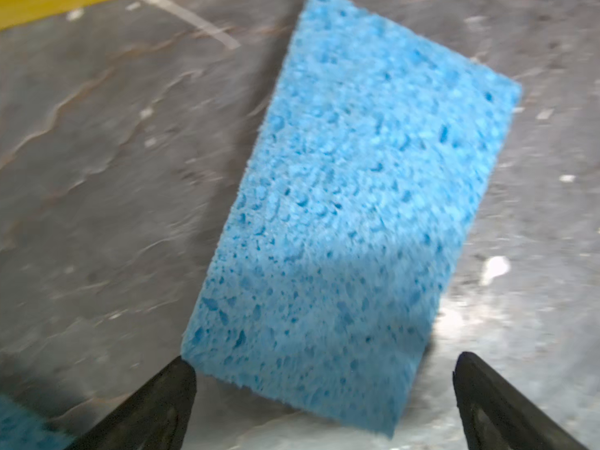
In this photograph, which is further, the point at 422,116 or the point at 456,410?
the point at 456,410

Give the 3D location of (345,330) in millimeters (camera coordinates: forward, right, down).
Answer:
(87, 15, 31)

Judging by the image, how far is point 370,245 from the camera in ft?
0.280

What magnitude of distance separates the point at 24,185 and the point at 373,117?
0.407 ft

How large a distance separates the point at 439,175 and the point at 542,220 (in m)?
0.056

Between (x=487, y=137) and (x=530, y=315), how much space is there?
2.81 inches

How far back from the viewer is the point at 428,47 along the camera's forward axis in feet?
0.273

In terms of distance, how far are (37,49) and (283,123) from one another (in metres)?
0.093

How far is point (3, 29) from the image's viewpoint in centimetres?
10.4

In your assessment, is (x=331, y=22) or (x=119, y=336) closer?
(x=331, y=22)

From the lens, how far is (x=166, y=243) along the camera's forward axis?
0.106 metres

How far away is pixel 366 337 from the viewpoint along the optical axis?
0.087m

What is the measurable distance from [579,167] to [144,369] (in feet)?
0.606

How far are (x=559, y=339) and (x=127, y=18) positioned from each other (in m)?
0.201

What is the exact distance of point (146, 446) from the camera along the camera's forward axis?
0.086m

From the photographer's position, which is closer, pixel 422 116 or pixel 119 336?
pixel 422 116

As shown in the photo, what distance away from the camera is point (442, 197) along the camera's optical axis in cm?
8.4

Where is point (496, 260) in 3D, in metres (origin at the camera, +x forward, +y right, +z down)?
(0.102, 0.078, 0.013)

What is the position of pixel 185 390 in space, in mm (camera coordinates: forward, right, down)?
(95, -37, 51)

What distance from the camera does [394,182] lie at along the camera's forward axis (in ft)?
0.277

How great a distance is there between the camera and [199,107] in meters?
0.103
